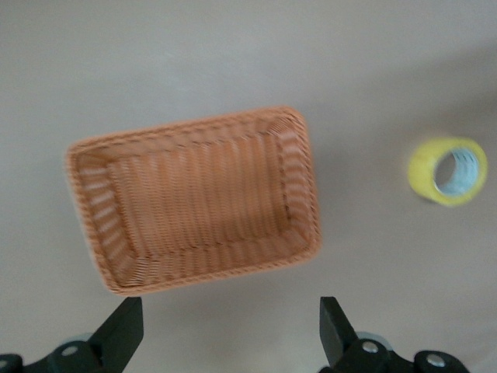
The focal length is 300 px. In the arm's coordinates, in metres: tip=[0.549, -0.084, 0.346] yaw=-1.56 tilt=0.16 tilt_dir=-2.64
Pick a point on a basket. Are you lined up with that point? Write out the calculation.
Basket: at (189, 202)
Going straight down, the gripper lands at: (228, 179)
Offset right in the image ≈ -0.067 m
Offset up in the image ≈ -0.036 m
Image right, in the arm's axes = (cos(yaw), sin(yaw)) = (cos(-1.56), sin(-1.56)) = (0.011, -1.000)
Image up, in the arm's axes = (-sin(yaw), cos(yaw)) = (1.000, 0.011)
Move = offset right × image right + offset up × image up = -0.067 × (0.011, -1.000) + (-0.036) × (1.000, 0.011) = (-0.037, 0.067) m
Target = tip + move = (0.549, -0.084) + (-0.037, 0.067) = (0.512, -0.017) m
Length of the move = √((-0.037)² + 0.067²) = 0.077 m
Lined up (within 0.02 m)? 0.077 ≥ 0.02, so no
